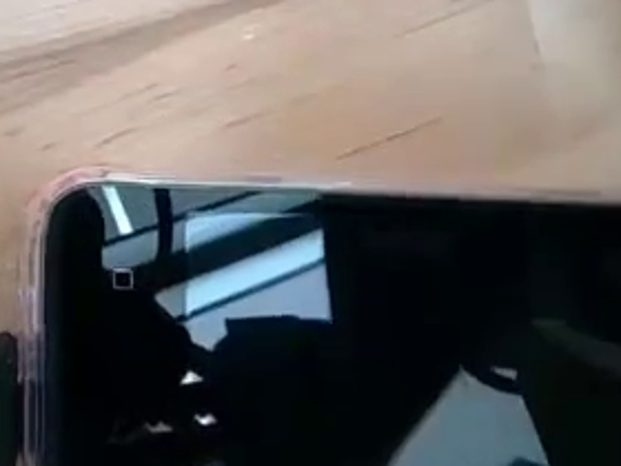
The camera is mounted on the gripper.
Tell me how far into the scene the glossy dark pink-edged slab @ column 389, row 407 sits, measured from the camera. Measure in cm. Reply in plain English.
The glossy dark pink-edged slab @ column 389, row 407 appears at a camera distance of 12.4 centimetres.
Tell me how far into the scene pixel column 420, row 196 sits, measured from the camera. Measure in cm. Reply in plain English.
Pixel column 420, row 196 appears at a camera distance of 12.8 centimetres.
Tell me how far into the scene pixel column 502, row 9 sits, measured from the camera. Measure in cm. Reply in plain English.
Pixel column 502, row 9 appears at a camera distance of 13.6 centimetres.
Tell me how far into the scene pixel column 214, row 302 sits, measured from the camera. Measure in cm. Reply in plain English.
Pixel column 214, row 302 appears at a camera distance of 10.8 centimetres.
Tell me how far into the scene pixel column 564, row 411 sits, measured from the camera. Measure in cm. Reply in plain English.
Pixel column 564, row 411 appears at a camera distance of 10.0 centimetres.
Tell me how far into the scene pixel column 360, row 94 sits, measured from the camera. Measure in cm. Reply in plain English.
Pixel column 360, row 94 appears at a camera distance of 12.2 centimetres.
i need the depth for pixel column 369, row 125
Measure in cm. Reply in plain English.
Measured from the camera, pixel column 369, row 125 is 12.3 centimetres away.
